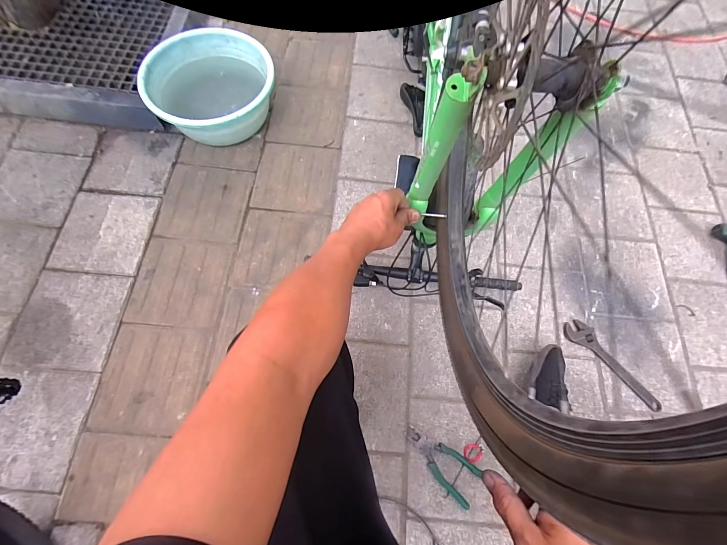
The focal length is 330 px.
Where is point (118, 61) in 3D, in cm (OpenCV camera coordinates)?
(-88.9, -76.8, 119.7)

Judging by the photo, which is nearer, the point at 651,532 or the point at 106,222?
the point at 651,532

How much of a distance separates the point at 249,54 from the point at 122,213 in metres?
0.62

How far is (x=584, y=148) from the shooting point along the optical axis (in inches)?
42.63

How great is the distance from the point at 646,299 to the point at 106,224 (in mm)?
1532

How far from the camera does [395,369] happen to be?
33.11 inches

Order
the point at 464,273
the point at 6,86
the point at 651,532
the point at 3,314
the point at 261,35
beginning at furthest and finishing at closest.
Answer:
1. the point at 261,35
2. the point at 6,86
3. the point at 3,314
4. the point at 464,273
5. the point at 651,532

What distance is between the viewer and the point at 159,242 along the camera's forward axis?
92.9 centimetres

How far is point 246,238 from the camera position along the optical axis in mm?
944

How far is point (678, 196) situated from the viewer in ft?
3.48

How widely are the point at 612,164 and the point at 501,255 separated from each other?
20.65 inches

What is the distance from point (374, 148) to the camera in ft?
3.52

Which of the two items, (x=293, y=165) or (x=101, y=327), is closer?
(x=101, y=327)

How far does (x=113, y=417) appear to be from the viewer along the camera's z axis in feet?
2.51

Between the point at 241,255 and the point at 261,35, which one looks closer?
the point at 241,255

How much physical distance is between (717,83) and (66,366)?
7.476ft

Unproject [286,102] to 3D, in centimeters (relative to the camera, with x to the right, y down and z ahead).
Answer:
(-26.1, -57.5, 111.6)

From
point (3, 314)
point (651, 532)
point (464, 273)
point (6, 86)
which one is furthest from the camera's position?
point (6, 86)

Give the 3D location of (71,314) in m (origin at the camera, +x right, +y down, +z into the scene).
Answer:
(-0.743, 0.106, 0.839)

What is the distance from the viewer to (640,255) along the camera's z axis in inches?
38.29

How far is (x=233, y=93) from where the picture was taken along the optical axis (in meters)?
1.09

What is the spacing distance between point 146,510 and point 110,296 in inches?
34.49

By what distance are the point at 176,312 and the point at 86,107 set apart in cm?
73.8
